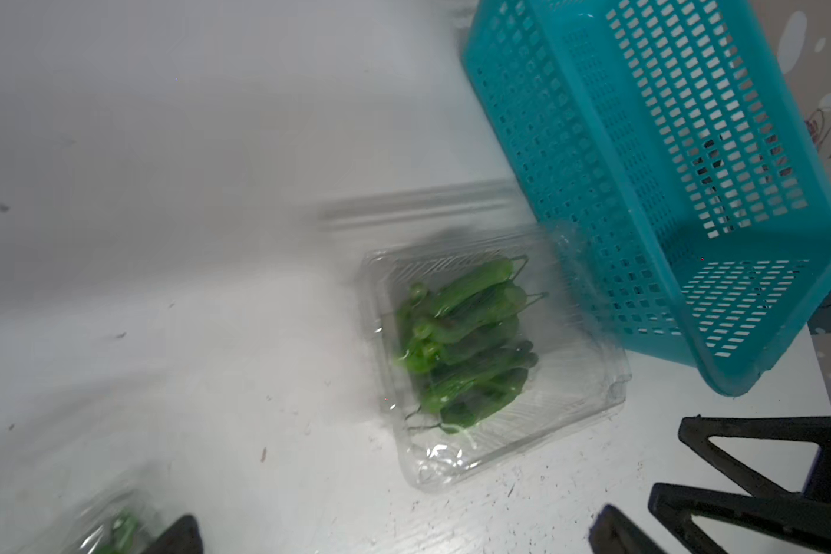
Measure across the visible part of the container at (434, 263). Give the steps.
Actual size ≈ 16.6 cm
Opposite edges: (457, 240), (525, 448)
Size in pixels = √((525 − 457)² + (448 − 240)²) = 219 px
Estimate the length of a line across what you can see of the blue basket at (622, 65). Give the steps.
Actual size ≈ 24.8 cm
Opposite edges: (536, 214), (791, 99)
Size in pixels = √((791 − 536)² + (214 − 99)²) = 280 px
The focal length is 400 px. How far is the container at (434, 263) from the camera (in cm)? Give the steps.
Depth = focal length × actual size / size in pixels = 400 × 16.6 / 219 = 30.3 cm
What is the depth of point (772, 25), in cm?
53.6
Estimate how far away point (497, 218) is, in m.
0.341
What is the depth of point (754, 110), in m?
0.361
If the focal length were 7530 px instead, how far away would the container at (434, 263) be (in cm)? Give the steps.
Depth = focal length × actual size / size in pixels = 7530 × 16.6 / 219 = 570.8 cm
